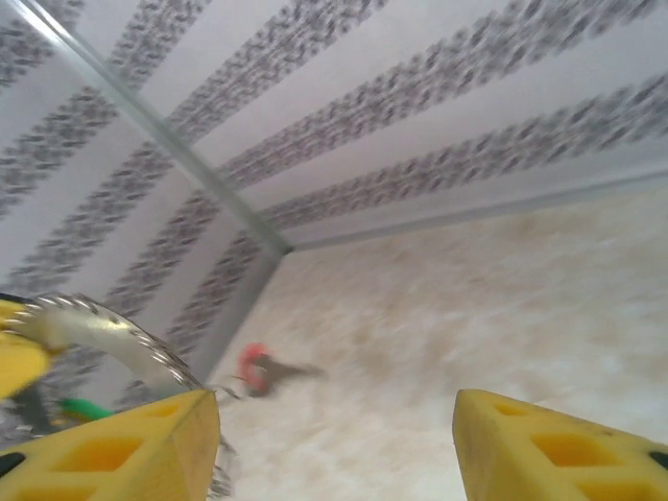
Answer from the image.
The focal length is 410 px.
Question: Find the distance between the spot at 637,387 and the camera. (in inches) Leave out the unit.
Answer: 13.0

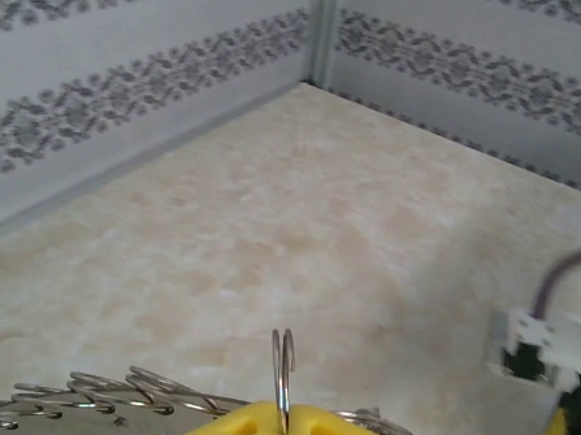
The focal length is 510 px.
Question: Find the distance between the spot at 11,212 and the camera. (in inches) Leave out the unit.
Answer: 20.8

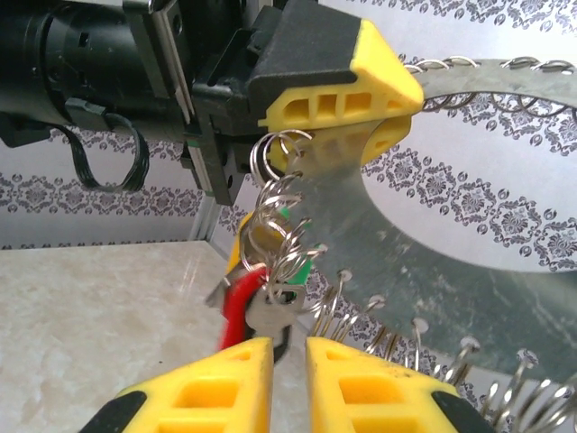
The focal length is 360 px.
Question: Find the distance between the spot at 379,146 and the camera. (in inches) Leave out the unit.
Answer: 6.1

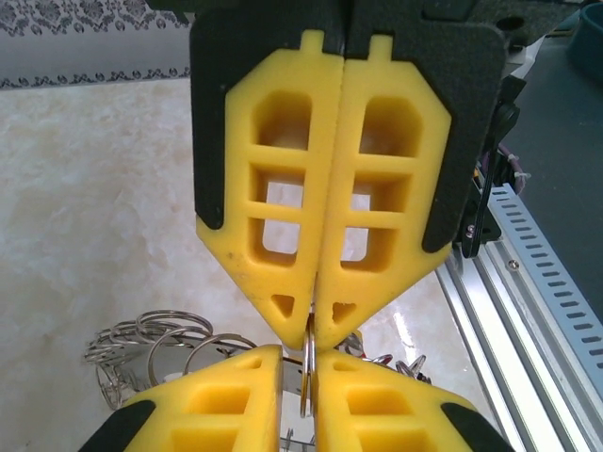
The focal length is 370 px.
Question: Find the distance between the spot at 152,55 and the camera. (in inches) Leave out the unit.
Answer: 23.2

